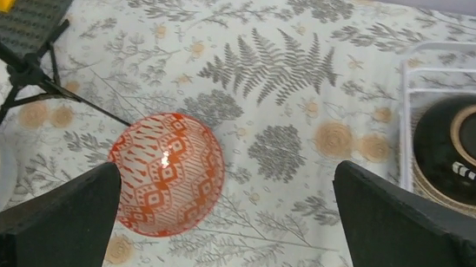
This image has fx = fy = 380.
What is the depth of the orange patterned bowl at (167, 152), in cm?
36.4
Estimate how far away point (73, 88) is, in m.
0.466
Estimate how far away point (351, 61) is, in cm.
41.8
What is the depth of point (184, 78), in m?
0.445
